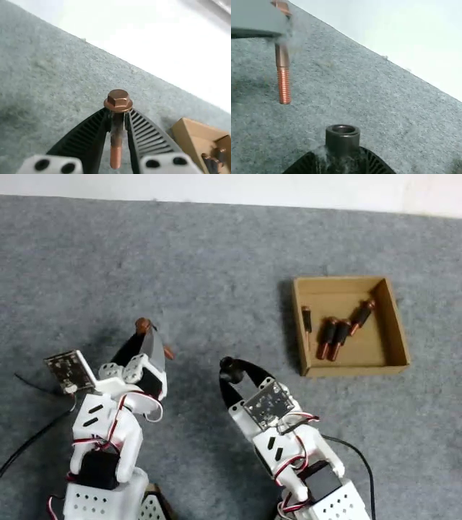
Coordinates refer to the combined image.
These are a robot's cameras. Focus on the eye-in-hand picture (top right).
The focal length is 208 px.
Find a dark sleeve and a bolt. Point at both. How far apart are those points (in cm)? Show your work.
Dark sleeve: at (341, 155), depth ≈ 10.9 cm
Bolt: at (283, 75), depth ≈ 16.3 cm
Difference across the image ≈ 7.1 cm
Depth difference = 16.3 - 10.9 = 5.4 cm
Distance = sqrt(difference across the image^2 + depth difference^2) = sqrt(7.1^2 + 5.4^2) = 8.9 cm
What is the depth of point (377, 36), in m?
0.489
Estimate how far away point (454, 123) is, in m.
0.367
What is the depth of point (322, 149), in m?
0.115
